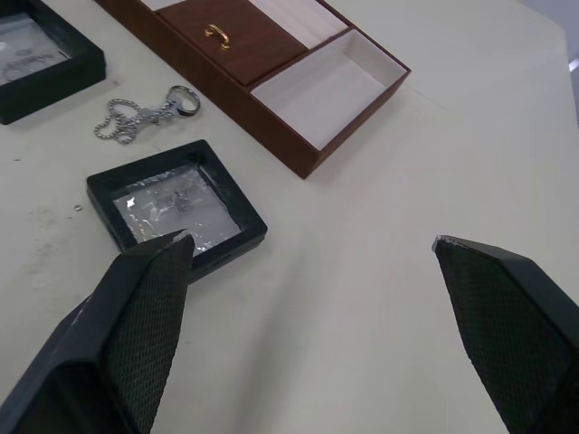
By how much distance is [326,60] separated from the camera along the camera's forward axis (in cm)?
30.9

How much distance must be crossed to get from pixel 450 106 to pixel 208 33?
245 mm

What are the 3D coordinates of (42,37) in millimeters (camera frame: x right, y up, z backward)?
(-148, 107, -209)

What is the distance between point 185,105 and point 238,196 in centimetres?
8.4

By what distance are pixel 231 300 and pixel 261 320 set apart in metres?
0.019

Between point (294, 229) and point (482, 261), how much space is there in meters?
0.142

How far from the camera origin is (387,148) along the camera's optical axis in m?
0.290

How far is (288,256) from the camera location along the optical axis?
204 millimetres

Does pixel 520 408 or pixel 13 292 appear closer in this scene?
pixel 520 408

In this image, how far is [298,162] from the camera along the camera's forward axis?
0.760 feet

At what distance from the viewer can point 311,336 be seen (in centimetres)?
18.5

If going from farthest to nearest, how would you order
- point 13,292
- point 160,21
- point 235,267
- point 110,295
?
1. point 160,21
2. point 235,267
3. point 13,292
4. point 110,295

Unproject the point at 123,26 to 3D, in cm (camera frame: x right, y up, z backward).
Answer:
(-11.9, 13.5, -24.9)

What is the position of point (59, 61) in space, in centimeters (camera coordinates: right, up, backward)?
(-13.5, 9.0, -20.4)

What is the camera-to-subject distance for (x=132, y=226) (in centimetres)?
17.6

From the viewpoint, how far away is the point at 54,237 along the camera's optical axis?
0.541ft

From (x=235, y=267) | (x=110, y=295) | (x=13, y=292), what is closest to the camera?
(x=110, y=295)

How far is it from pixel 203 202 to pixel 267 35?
5.70 inches

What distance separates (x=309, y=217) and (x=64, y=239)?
0.133 metres

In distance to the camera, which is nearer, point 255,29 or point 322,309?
point 322,309

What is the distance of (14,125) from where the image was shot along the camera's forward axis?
0.602 ft

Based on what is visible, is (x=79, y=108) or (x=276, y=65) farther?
(x=276, y=65)

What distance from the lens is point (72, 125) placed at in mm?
196
